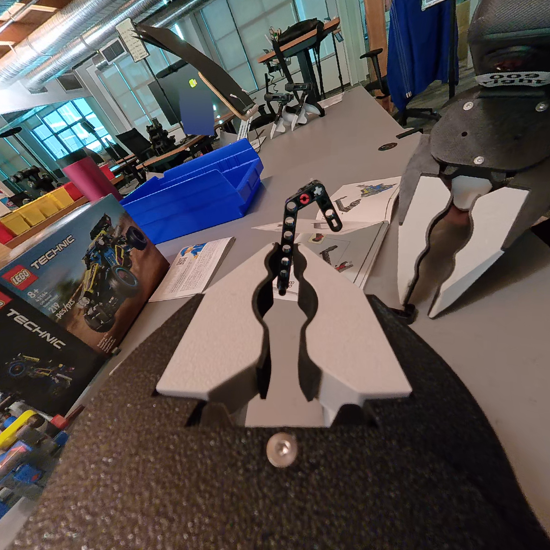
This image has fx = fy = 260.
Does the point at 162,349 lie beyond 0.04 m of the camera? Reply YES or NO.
YES
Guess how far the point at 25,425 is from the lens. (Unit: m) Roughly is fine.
0.20 m
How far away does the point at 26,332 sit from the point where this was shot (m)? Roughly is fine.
0.26 m
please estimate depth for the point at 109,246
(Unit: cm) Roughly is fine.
36 cm
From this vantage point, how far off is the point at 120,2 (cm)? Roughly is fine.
458 cm
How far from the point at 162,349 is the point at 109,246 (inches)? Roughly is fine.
14 in
